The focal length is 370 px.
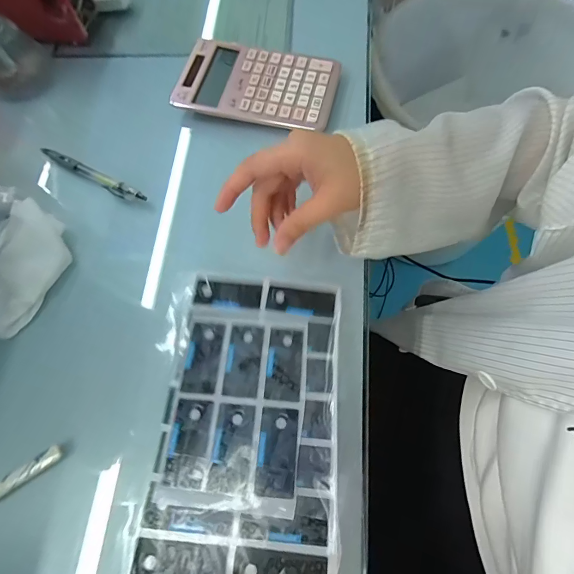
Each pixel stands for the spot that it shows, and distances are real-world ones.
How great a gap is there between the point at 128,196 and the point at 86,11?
0.283 meters

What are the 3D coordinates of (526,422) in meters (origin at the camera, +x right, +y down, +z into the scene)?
(0.175, 0.099, 0.268)

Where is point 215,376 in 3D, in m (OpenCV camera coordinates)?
(-0.056, 0.070, 0.288)

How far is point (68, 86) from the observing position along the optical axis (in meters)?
0.488

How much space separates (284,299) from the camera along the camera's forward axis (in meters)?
0.326

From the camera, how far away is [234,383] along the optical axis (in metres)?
0.287

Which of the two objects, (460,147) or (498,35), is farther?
(498,35)

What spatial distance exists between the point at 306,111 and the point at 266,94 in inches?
2.00

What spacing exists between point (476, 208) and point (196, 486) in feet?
1.030

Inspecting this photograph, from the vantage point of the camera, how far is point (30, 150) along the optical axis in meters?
0.503

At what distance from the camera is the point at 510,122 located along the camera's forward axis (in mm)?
314

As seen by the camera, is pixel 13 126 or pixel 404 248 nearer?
pixel 404 248

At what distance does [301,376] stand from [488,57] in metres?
0.994

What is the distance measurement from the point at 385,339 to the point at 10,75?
0.569 m

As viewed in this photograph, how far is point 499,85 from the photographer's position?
0.959 metres

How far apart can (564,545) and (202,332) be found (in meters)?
0.280

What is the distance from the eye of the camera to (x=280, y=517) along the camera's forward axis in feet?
0.806

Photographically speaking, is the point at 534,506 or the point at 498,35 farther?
the point at 498,35

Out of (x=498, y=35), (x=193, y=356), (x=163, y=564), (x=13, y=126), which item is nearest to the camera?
(x=163, y=564)

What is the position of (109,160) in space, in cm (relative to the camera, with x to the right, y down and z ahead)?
(-26.3, -18.6, 54.5)

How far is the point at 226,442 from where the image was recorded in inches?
10.51

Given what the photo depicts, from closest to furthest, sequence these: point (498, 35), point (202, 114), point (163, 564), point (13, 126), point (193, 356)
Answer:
point (163, 564) < point (193, 356) < point (202, 114) < point (13, 126) < point (498, 35)

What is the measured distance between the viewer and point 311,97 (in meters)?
0.410
